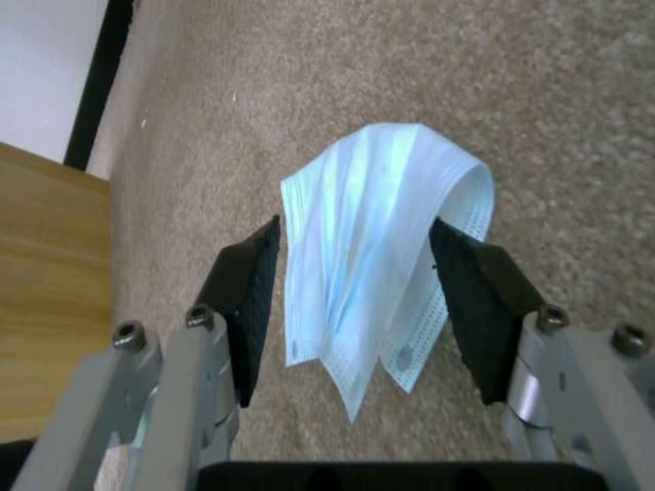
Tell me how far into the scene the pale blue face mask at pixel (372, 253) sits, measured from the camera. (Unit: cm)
15.7 cm
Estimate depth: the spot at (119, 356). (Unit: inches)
2.9 in
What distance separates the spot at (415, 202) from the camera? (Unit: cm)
14.2 cm
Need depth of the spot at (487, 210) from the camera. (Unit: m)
0.136 m
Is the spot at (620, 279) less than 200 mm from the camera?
yep
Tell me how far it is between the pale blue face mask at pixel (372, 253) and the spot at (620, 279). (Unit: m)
0.089 m
